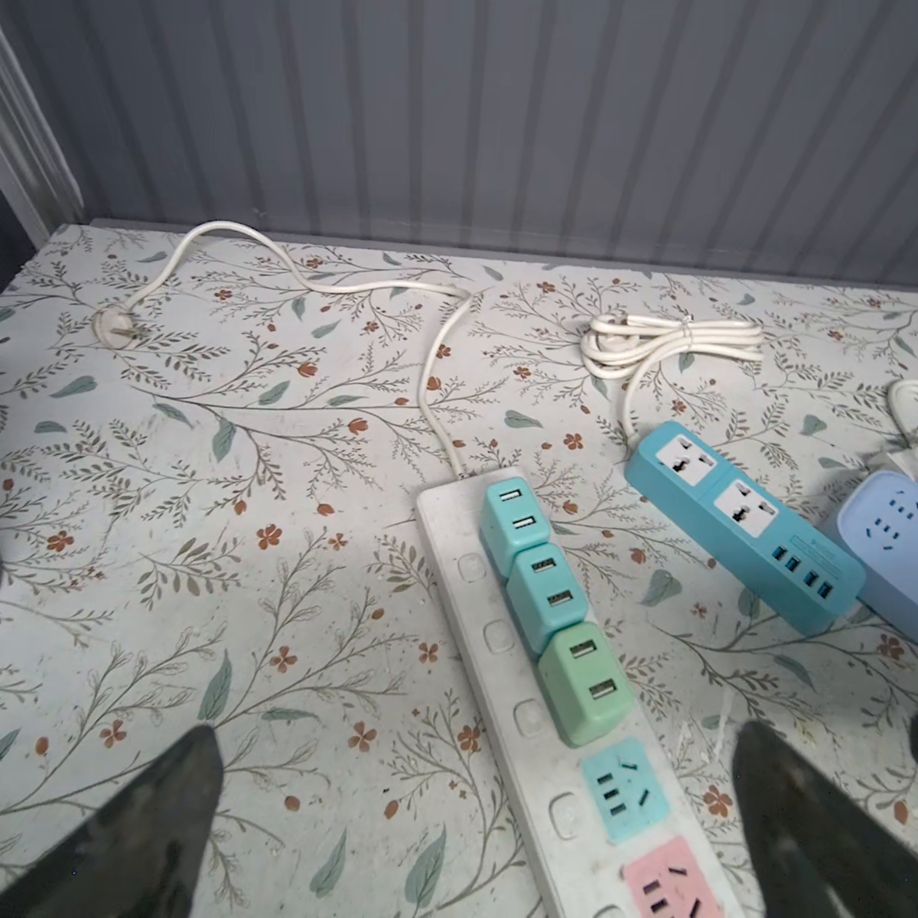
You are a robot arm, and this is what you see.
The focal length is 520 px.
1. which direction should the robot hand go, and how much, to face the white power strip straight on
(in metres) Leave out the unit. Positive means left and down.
(-0.048, 0.166)
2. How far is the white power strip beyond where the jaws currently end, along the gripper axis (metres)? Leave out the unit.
0.069
